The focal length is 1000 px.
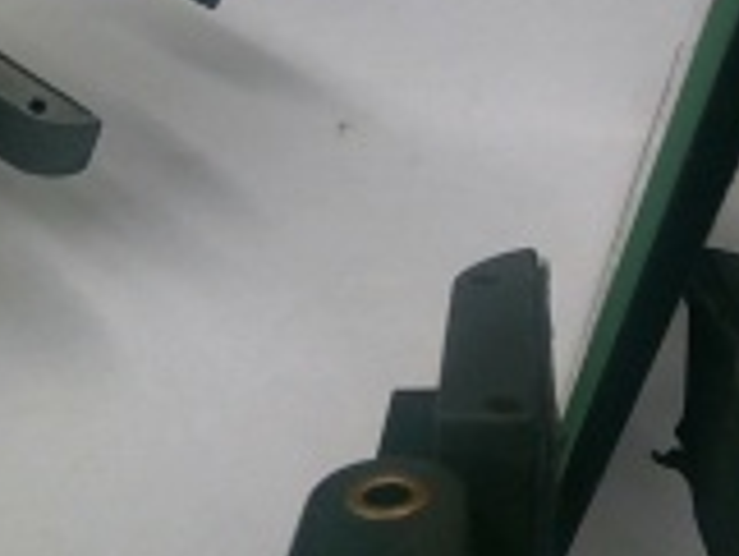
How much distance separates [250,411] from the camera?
20.1cm

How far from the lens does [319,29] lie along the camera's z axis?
0.307 meters

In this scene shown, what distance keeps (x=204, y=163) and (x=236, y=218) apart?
2.5cm

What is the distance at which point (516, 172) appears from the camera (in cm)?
24.6

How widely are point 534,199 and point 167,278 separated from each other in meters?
0.086

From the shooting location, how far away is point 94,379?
214mm

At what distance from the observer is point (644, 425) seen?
185 millimetres

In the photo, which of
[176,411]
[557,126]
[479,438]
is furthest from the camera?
[557,126]

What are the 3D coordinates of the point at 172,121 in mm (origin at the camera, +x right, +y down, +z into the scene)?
(-51, -42, 279)

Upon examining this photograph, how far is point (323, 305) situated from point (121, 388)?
0.044m

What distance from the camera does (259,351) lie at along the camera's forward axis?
213 mm

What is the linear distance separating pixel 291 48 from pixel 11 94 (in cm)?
10.7

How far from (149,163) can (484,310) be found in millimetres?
190

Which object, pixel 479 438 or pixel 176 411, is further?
pixel 176 411

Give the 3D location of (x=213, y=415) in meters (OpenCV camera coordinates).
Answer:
(-0.029, 0.027, 0.202)

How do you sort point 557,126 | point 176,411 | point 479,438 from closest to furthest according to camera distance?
1. point 479,438
2. point 176,411
3. point 557,126

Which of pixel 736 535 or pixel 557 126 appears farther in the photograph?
pixel 557 126

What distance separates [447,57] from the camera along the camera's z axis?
28.8 centimetres

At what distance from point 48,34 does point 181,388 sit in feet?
0.524

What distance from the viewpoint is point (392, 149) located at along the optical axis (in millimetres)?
258

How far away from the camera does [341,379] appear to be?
0.205 m

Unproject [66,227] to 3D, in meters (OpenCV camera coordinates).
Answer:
(-0.070, -0.012, 0.251)

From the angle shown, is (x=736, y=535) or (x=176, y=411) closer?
(x=736, y=535)
